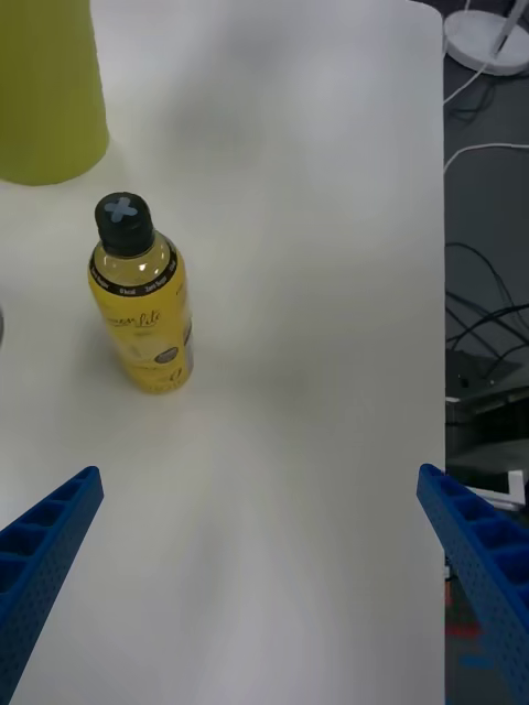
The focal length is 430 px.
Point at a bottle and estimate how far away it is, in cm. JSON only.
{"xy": [138, 282], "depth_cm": 26.4}
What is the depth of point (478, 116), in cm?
197.7
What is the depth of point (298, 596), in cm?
34.5
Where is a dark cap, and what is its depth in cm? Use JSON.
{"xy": [123, 224], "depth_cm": 23.5}
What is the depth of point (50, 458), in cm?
37.3
